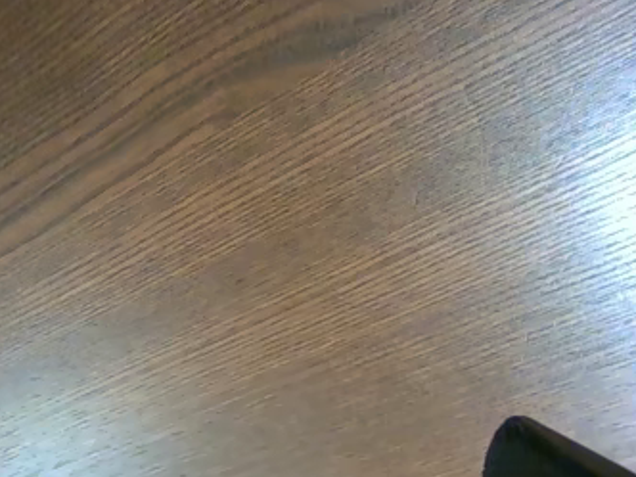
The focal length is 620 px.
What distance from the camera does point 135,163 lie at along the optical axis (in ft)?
0.687

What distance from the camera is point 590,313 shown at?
9.53 inches

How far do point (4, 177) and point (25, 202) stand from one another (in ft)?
0.039

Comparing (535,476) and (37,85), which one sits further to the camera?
(37,85)

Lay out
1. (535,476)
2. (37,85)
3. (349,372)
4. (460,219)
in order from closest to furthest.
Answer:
(535,476) < (37,85) < (460,219) < (349,372)

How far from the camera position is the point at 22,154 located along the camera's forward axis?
20.6 centimetres

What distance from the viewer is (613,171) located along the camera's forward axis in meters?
0.218

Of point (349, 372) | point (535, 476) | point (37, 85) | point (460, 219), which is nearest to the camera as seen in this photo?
point (535, 476)

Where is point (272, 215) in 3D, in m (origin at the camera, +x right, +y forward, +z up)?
(-0.017, 0.220, 0.008)

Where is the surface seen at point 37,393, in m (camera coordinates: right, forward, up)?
(-0.121, 0.254, -0.068)

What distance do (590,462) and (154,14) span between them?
0.544ft

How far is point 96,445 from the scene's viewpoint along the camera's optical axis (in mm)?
267

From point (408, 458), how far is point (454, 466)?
1.9 centimetres

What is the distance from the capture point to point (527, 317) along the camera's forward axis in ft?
0.793

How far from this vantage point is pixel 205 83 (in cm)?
19.8

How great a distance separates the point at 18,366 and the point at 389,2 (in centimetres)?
20.2

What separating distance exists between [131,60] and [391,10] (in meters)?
0.083

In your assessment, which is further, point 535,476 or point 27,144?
point 27,144

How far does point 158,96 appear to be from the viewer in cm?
19.9

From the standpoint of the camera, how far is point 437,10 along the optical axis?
0.633 feet

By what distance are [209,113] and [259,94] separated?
18 millimetres

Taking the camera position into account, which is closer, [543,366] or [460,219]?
[460,219]

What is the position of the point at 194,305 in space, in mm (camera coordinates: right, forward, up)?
(-48, 236, -26)
